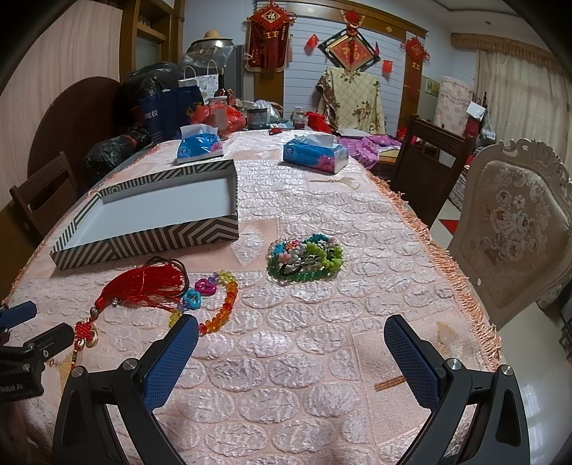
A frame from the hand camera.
**Question:** Between the spot at pixel (x=247, y=370) and the spot at pixel (x=417, y=96), which is further from where the shot was taken?
**Answer:** the spot at pixel (x=417, y=96)

**Question:** Please tell me the depth of the spot at pixel (x=154, y=320) as seen from the camera. I need it in cm. Round it. Don't use digits.
**Answer:** eighteen centimetres

**Question:** How far away does the spot at pixel (x=145, y=159) sit from the point where this was shot? I need it in cm. Round it. Don't use digits.
**Answer:** sixty centimetres

